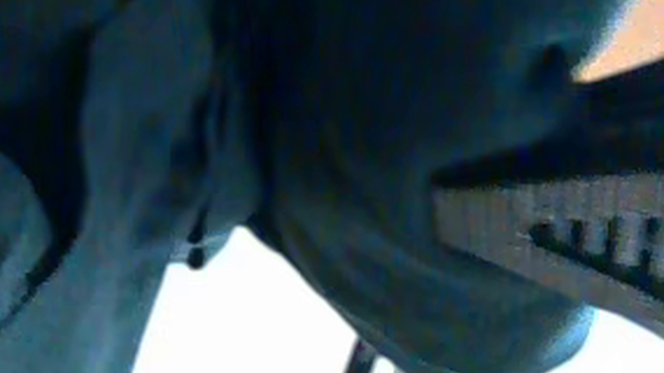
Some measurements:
In camera coordinates, pixel column 583, row 106 has a depth of 0.127 m.
The direct distance between pixel column 227, row 36 and pixel column 583, row 106 works out to 0.077 m.
Between pixel column 22, row 87 and pixel column 227, row 36, the lens is nearest to pixel column 22, row 87.
The z-distance from the camera to pixel column 192, row 101 is 0.156 m.
